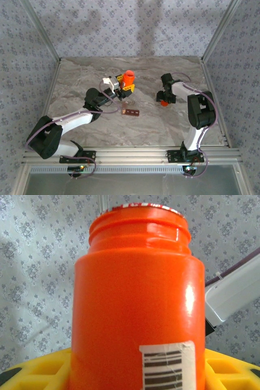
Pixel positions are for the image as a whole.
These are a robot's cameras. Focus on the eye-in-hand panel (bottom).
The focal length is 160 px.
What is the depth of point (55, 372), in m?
0.067
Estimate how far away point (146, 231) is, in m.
0.056
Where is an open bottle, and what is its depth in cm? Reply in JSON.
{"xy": [134, 296], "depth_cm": 4.9}
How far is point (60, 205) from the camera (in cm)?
60.9
